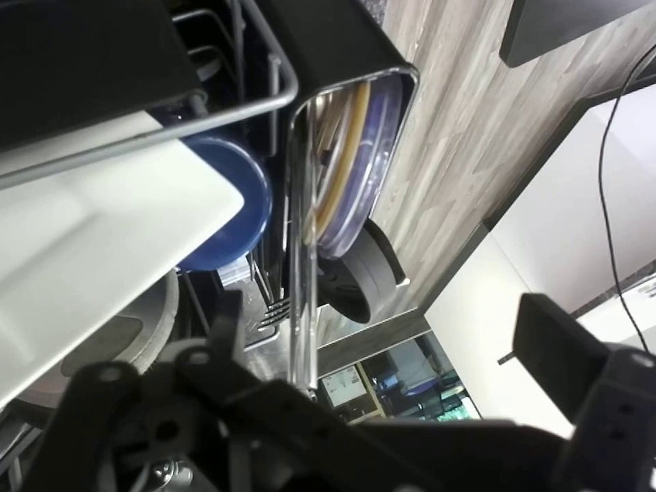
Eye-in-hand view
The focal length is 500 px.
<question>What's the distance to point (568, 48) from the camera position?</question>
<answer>254 centimeters</answer>
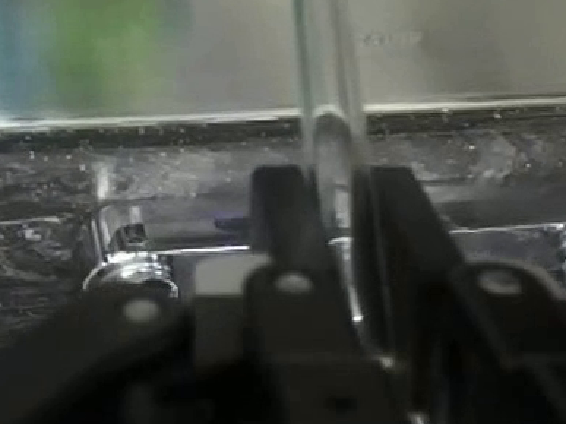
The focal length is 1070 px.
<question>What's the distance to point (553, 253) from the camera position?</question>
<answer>49 centimeters</answer>
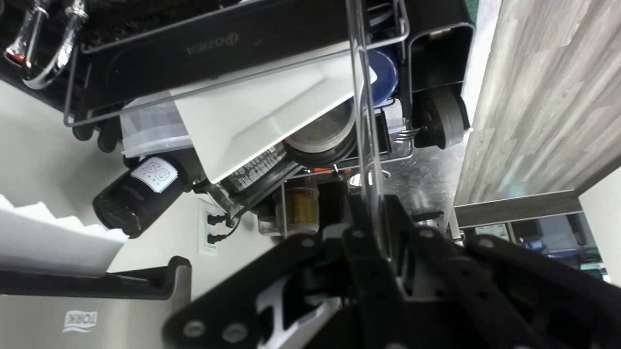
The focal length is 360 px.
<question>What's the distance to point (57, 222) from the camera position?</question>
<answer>32 centimeters</answer>
